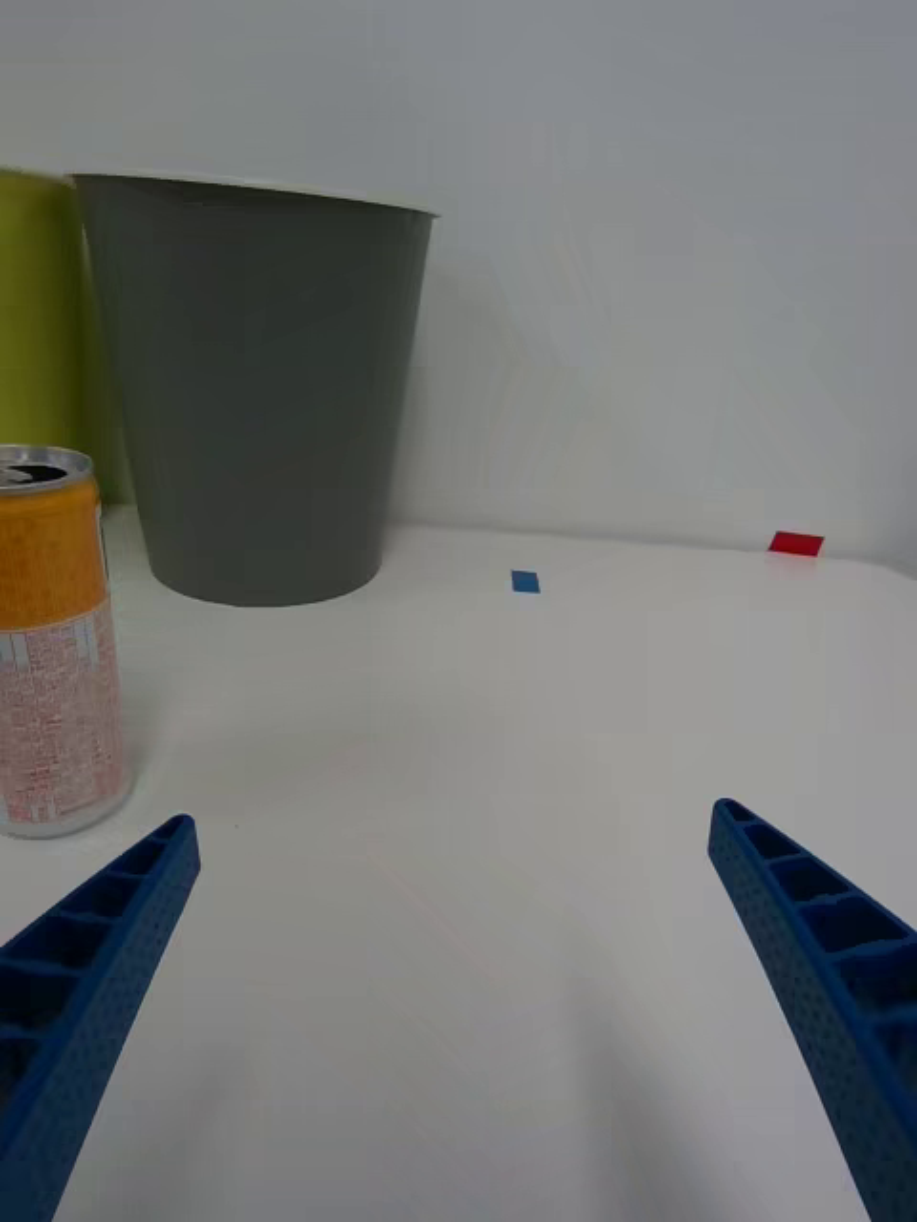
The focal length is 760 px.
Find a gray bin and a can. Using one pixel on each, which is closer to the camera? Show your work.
Gray bin: pixel (262, 380), depth ≈ 39.4 cm
Can: pixel (52, 642), depth ≈ 24.0 cm
Compare the depths: 24.0 < 39.4
Closer: can
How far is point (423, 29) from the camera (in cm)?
47.5
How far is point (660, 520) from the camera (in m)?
0.635
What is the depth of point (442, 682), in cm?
40.0
